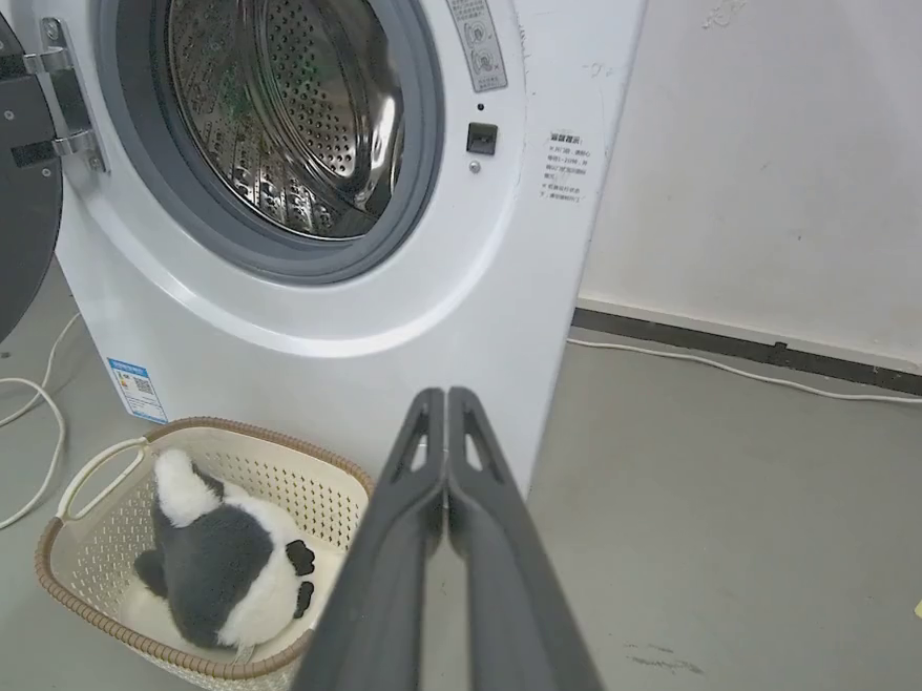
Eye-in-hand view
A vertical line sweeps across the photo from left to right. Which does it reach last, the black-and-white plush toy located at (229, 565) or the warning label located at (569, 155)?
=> the warning label
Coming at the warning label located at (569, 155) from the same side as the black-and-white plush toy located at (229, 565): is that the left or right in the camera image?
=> left
